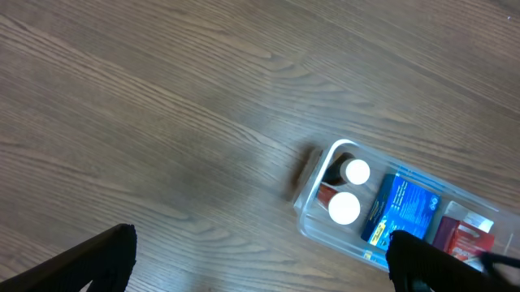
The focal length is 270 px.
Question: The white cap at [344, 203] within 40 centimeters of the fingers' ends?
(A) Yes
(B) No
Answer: A

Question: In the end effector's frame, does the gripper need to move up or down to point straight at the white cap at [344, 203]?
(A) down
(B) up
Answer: A

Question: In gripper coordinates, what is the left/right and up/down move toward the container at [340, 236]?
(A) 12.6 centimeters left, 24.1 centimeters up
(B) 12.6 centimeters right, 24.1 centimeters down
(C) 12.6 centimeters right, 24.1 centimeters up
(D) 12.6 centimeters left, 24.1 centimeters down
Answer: B

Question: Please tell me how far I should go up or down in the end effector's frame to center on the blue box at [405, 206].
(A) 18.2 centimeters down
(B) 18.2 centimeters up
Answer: A

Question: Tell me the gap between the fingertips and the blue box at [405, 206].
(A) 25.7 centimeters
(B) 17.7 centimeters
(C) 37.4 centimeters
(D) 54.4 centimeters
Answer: C

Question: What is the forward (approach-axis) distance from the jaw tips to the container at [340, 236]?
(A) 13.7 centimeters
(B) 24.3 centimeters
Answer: B

